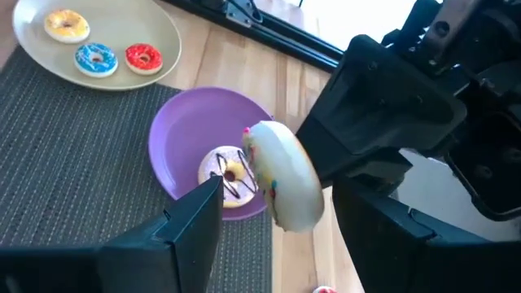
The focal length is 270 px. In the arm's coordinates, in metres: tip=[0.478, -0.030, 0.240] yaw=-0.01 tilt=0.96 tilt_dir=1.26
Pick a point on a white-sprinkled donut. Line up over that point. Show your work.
White-sprinkled donut: pixel (285, 185)
Going straight down, the gripper lands at: (281, 194)
Error right in the image ~ 0.000 m
Error up in the image ~ 0.002 m
Image right, in the arm's axes = (cos(yaw), sin(yaw)) = (cos(-0.01), sin(-0.01)) = (1.000, -0.010)
Image up, in the arm's axes = (-sin(yaw), cos(yaw)) = (0.010, 1.000)
Move = error right * image right + error up * image up = 0.000 * (1.000, -0.010) + 0.002 * (0.010, 1.000) = (0.000, 0.002) m
New position = tip + move = (0.478, -0.030) + (0.000, 0.002) = (0.478, -0.028) m
Distance to move = sqrt(0.000**2 + 0.002**2) = 0.002 m
Already lined up (within 0.02 m)? 0.002 < 0.02, so yes
